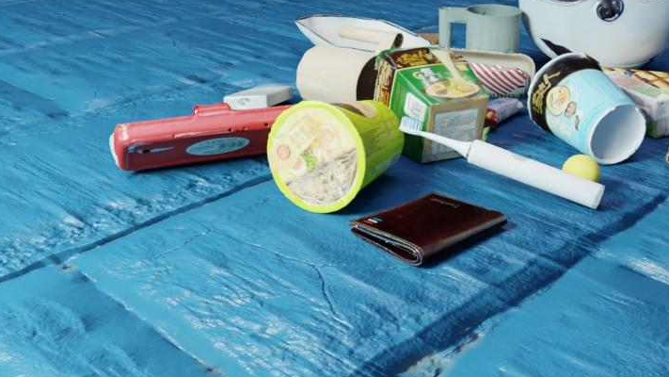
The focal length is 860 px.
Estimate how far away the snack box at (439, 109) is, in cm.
100.9
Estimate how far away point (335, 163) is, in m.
0.840
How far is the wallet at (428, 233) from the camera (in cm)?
81.7
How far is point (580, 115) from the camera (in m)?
0.967
